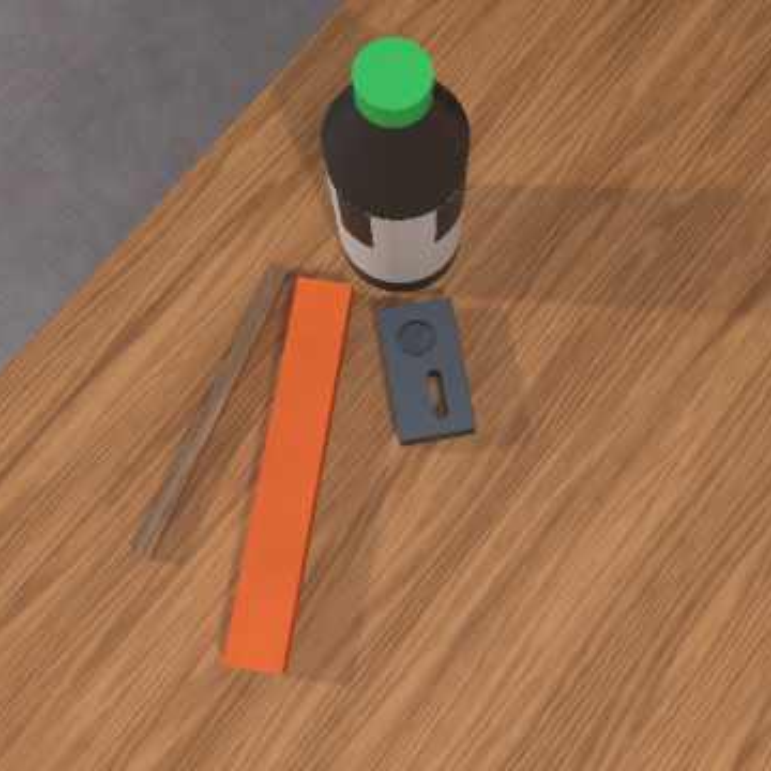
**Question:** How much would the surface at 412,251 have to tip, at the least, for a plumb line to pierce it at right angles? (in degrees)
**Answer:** 90

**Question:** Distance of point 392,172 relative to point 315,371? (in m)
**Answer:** 0.124

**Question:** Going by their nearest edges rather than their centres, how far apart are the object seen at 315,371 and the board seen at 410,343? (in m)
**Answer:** 0.014

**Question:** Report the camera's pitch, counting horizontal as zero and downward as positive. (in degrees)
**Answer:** 76

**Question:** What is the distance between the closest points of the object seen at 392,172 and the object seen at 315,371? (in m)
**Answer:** 0.009

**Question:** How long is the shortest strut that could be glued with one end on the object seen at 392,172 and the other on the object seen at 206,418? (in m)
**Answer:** 0.030

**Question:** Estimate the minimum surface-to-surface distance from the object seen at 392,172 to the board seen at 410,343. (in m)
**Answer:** 0.011

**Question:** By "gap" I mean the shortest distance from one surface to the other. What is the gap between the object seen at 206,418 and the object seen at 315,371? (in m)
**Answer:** 0.008

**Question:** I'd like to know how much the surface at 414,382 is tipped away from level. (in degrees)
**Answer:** 0

